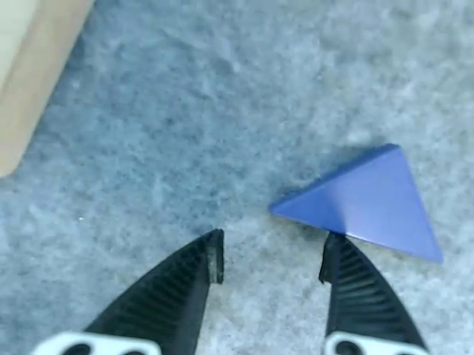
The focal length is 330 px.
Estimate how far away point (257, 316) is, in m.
0.133
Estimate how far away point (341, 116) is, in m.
0.116
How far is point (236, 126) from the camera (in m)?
0.115
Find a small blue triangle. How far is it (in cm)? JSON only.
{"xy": [367, 201], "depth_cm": 11.6}
